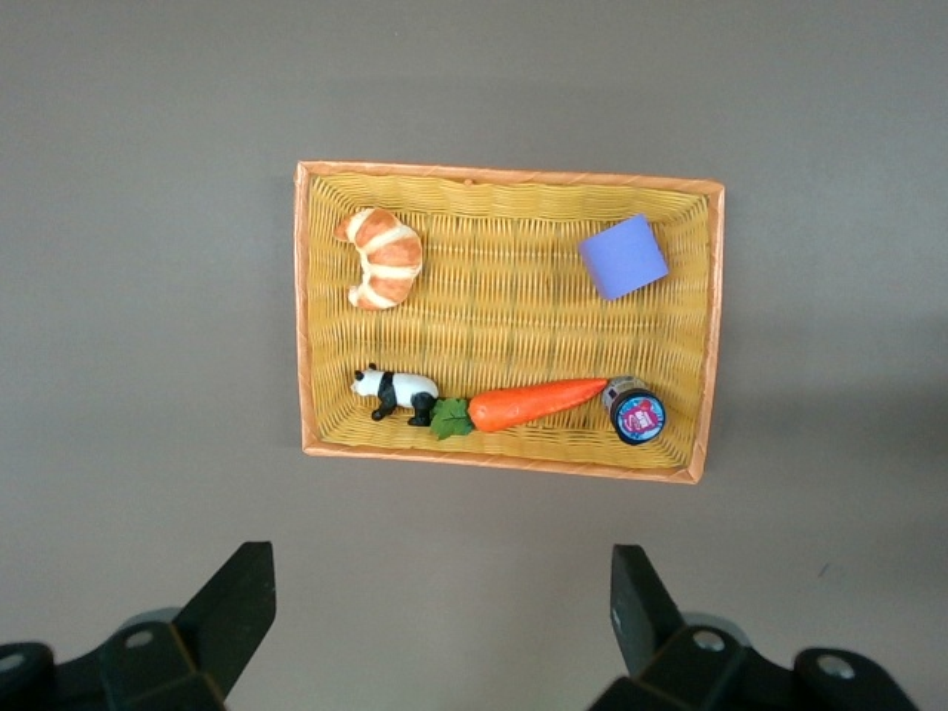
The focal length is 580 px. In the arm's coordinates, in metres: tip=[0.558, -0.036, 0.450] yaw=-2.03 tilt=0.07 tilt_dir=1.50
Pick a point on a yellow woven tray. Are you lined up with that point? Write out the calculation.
Yellow woven tray: at (504, 451)
Going straight down, the gripper lands at: (497, 372)
Gap right in the image: about 0.008 m
Gap up in the image: about -0.074 m
Image right, in the arm's axes = (cos(yaw), sin(yaw)) = (cos(-2.03), sin(-2.03)) = (-0.443, -0.896)
Image up, in the arm's axes = (-sin(yaw), cos(yaw)) = (0.896, -0.443)
Move = gap right * image right + gap up * image up = 0.008 * (-0.443, -0.896) + (-0.074) * (0.896, -0.443) = (-0.070, 0.026) m
Goal = tip + move = (0.558, -0.036) + (-0.070, 0.026) = (0.488, -0.010) m
Distance to move = sqrt((-0.070)^2 + 0.026^2) = 0.075 m
Lined up (within 0.02 m)? 0.075 >= 0.02, so no
